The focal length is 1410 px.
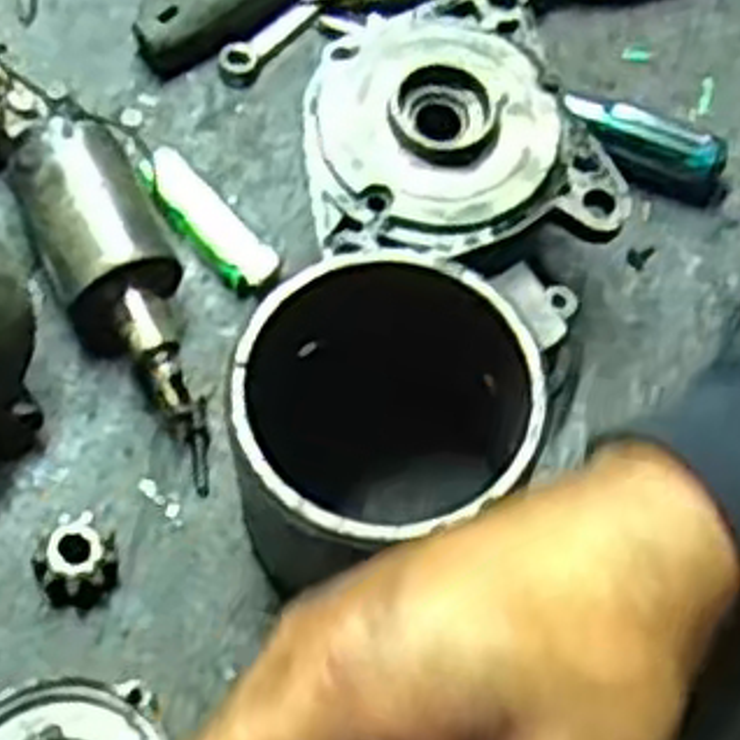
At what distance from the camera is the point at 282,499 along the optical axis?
46.9 centimetres

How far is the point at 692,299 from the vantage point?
632mm

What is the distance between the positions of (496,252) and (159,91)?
0.19 meters

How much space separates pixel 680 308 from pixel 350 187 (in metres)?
0.16

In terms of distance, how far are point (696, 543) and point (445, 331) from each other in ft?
0.74

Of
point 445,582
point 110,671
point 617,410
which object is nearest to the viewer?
point 445,582

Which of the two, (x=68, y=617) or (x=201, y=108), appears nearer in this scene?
(x=68, y=617)

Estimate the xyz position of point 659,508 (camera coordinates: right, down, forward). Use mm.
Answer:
(65, 31, 321)

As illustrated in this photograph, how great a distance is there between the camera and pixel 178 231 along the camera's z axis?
62.2 cm

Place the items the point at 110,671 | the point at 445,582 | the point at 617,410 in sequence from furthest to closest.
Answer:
the point at 617,410, the point at 110,671, the point at 445,582

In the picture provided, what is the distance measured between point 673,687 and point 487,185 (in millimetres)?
303

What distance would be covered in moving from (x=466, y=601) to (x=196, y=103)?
40.9 centimetres

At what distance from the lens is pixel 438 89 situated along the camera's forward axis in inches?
22.84

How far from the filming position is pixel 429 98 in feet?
1.90

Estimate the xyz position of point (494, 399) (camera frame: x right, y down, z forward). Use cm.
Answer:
(4.9, 1.2, 56.0)

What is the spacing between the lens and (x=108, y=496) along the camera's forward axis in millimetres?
576

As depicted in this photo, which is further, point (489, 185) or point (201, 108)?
point (201, 108)

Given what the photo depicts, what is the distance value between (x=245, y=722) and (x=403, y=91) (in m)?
0.34

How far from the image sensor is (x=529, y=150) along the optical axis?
57.9 centimetres

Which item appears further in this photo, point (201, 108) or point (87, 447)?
point (201, 108)

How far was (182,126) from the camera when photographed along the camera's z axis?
25.70 inches

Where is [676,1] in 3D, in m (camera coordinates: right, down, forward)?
(0.146, -0.176, 0.699)

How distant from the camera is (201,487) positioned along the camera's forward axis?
1.921 feet
